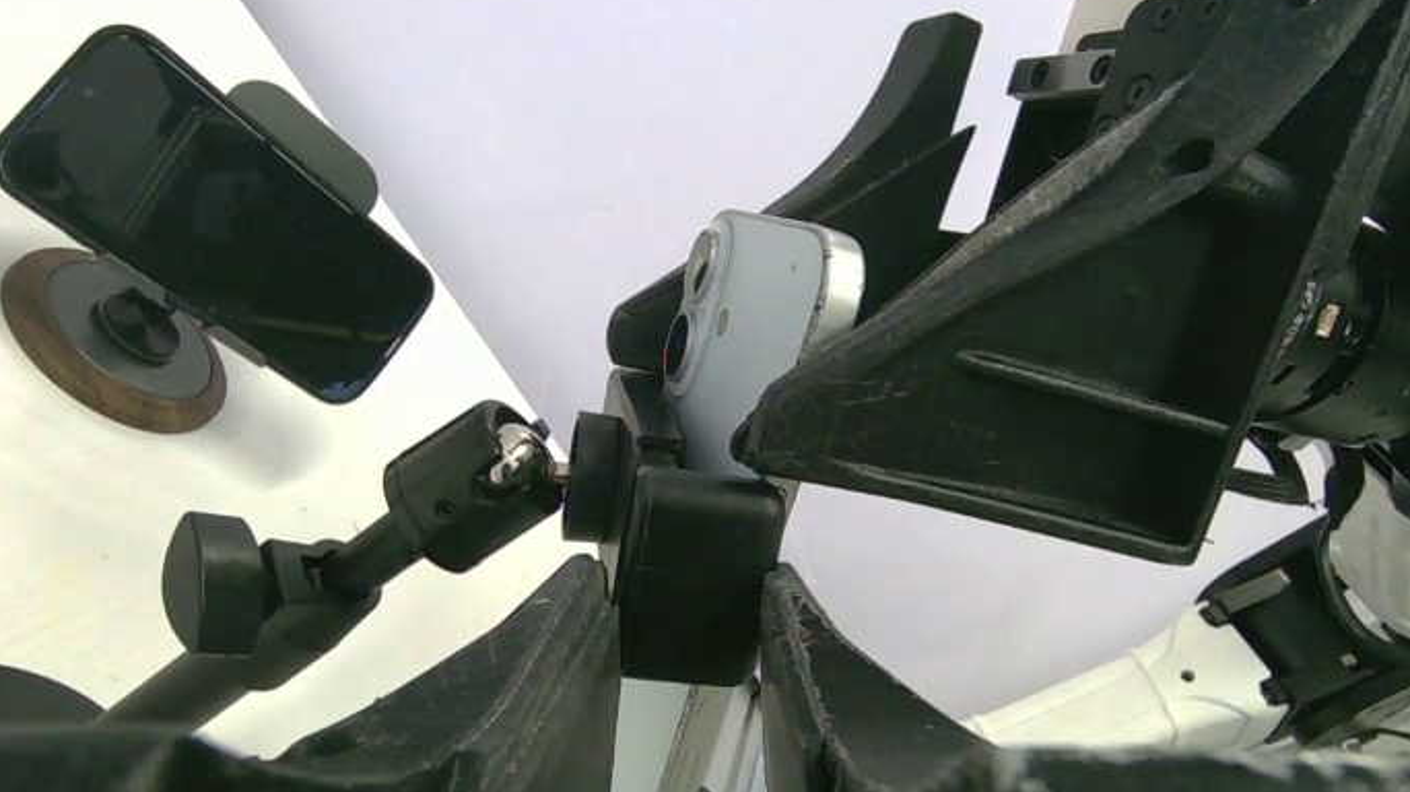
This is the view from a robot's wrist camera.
The gripper's maximum opening is 0.2 m. Is the black phone too wide to go between the fingers? No
what sideways direction should the low stand at (122, 351) move in to be centred in the image horizontally? Right
Quick one: in the image, is the black phone down or up from the low stand at (122, 351)? Up
